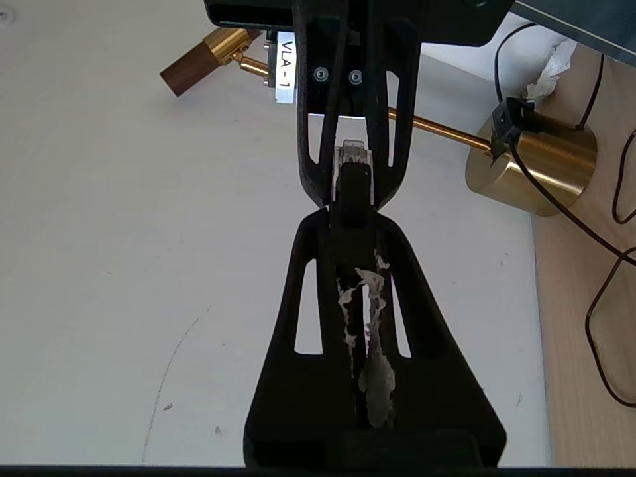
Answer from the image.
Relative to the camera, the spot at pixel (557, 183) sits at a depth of 52.6 cm.
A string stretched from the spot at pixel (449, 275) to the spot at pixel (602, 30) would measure 29.9 cm.
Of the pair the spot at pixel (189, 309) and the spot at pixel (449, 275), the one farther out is the spot at pixel (449, 275).
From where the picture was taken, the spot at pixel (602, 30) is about 44.5 cm away.
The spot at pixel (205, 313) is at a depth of 43.4 cm.
